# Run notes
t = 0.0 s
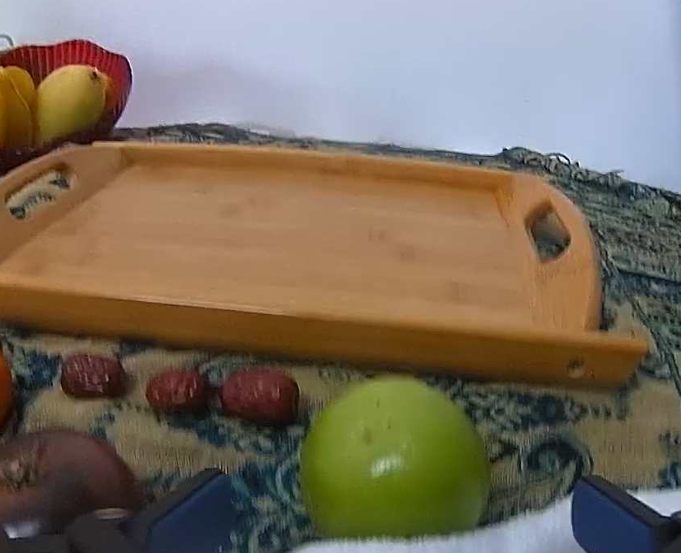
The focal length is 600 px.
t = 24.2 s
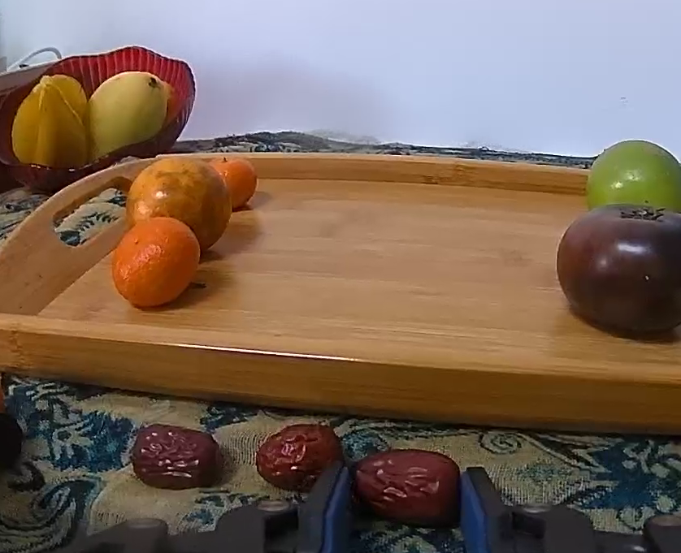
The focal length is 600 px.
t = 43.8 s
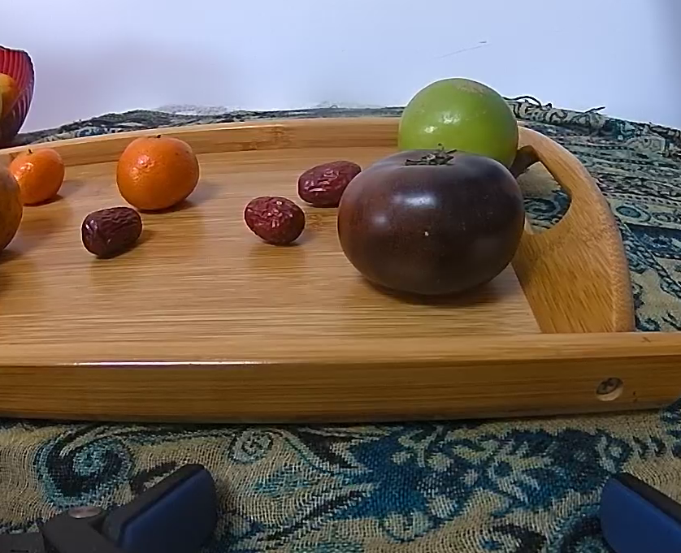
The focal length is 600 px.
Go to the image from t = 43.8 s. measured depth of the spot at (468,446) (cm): 15.9
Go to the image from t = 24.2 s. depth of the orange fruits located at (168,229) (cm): 25.3
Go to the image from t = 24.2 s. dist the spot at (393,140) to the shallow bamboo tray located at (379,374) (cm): 56.3
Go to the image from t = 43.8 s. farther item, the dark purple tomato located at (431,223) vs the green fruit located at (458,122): green fruit
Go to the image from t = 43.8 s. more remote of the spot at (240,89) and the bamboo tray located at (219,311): spot at (240,89)
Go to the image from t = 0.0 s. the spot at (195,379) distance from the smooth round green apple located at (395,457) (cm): 9.8
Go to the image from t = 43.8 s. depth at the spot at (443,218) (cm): 18.9
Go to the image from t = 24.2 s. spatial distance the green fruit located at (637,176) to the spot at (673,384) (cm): 15.0
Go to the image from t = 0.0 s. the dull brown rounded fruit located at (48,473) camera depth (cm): 15.1
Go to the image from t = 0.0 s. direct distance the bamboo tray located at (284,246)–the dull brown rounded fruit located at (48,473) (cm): 21.3
